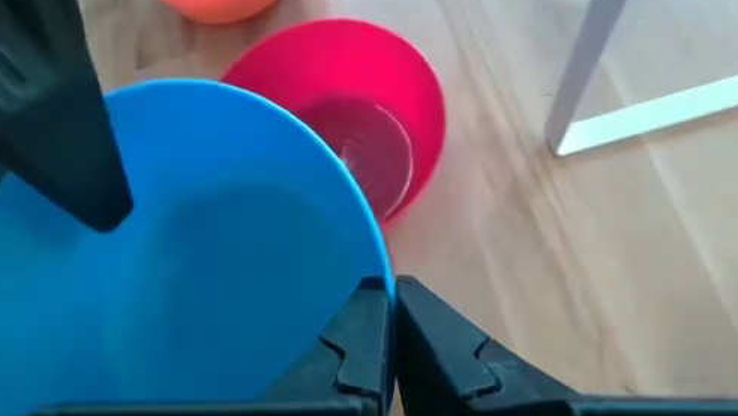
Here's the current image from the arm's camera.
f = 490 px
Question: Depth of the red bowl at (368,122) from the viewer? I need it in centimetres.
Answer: 27.1 centimetres

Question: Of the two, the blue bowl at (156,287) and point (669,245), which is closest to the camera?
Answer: the blue bowl at (156,287)

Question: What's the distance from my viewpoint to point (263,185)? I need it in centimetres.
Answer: 13.6 centimetres

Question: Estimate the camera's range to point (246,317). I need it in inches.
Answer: 5.5 inches

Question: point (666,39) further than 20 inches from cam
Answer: nope

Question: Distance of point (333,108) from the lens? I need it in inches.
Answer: 10.9 inches

